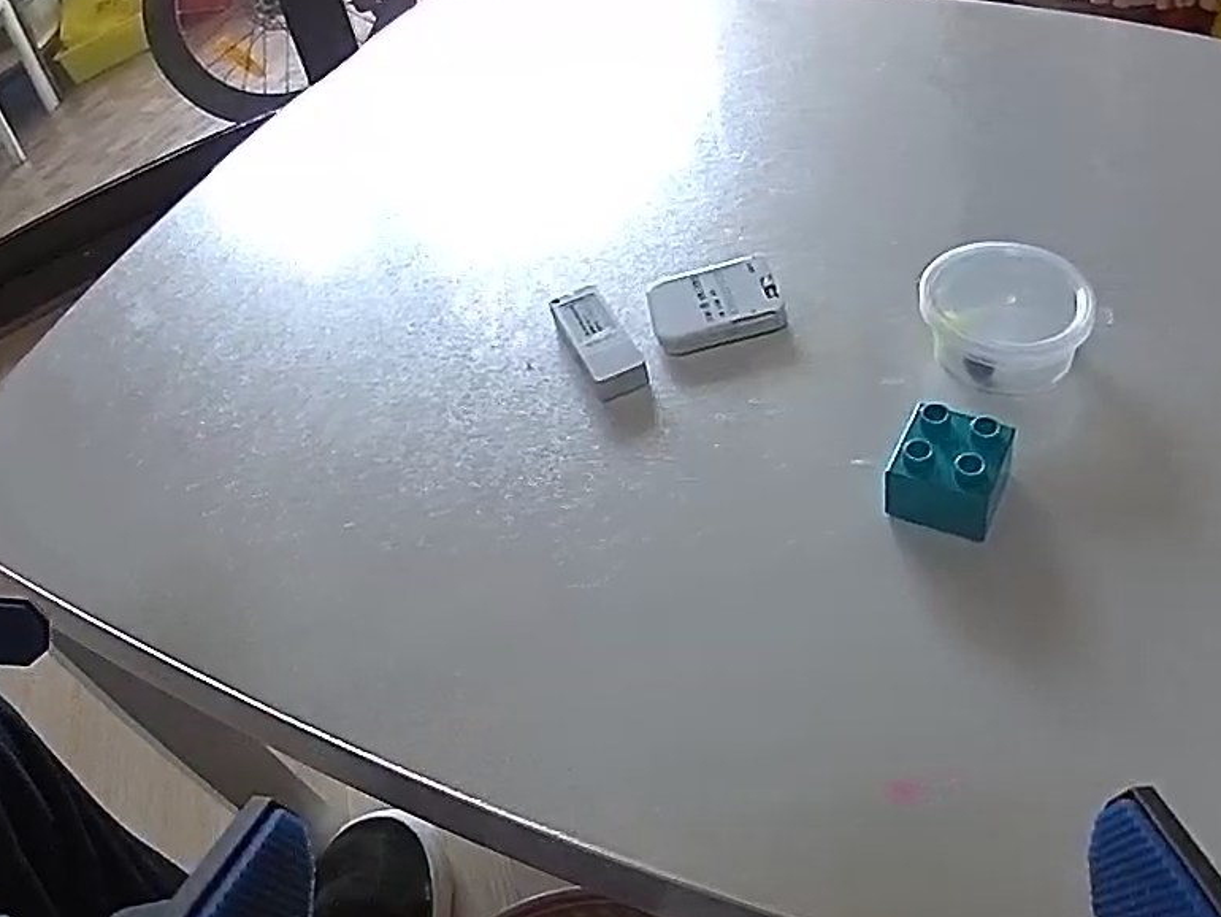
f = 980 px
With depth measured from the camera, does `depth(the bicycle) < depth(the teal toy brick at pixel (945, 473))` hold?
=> No
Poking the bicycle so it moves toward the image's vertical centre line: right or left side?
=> Left
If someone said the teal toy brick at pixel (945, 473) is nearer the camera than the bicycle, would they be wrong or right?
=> Right
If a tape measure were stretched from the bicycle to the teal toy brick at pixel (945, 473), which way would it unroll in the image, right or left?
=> Right
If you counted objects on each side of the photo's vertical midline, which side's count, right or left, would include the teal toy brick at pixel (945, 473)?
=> Right
